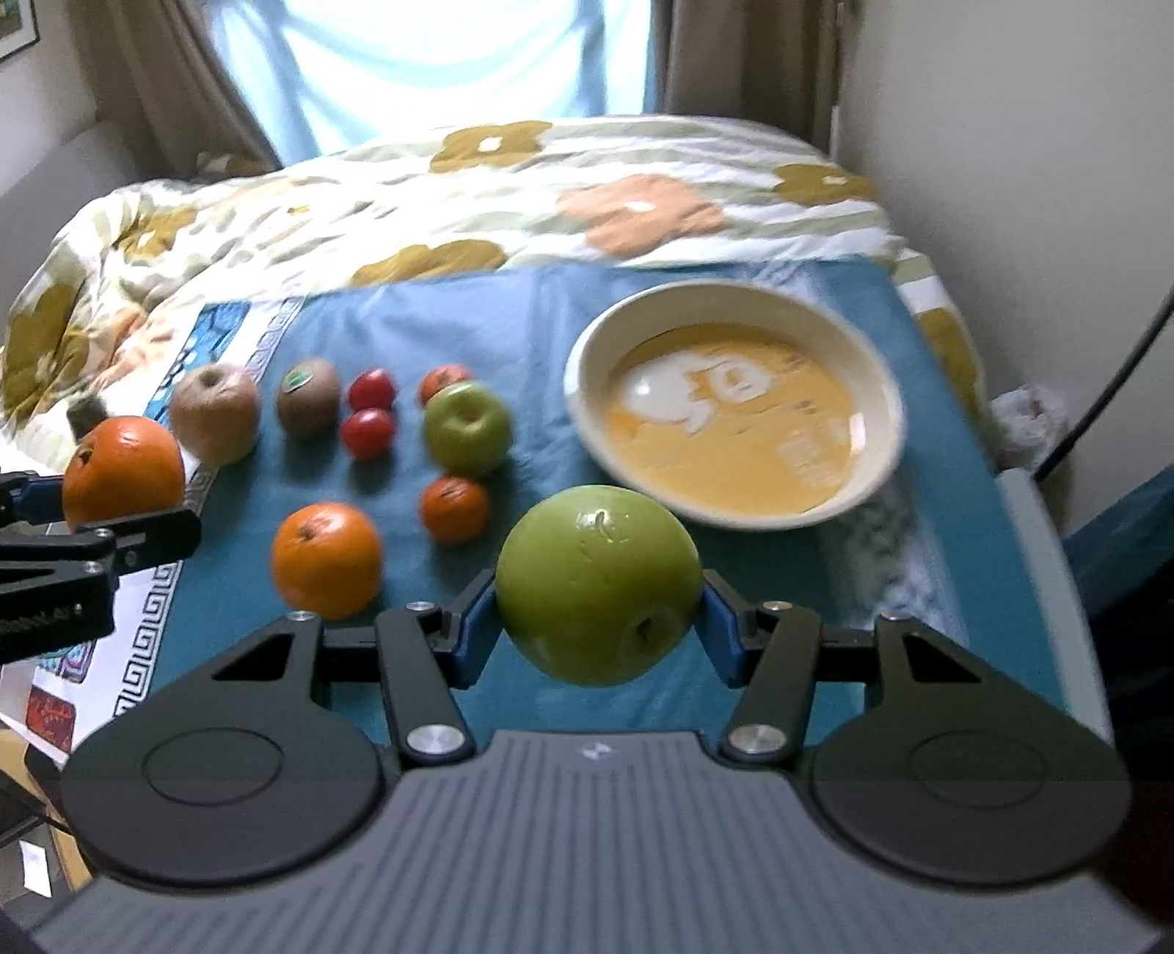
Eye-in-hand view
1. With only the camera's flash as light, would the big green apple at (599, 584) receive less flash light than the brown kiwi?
no
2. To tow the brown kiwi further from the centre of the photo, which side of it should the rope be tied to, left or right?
left
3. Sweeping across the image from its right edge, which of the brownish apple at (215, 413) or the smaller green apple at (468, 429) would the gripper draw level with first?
the smaller green apple
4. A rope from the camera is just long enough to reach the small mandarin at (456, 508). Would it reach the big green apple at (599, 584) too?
yes
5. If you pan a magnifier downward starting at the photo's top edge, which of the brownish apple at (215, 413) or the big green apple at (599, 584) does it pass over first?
the brownish apple
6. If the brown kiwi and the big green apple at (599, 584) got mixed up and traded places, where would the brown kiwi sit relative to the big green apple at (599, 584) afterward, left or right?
right
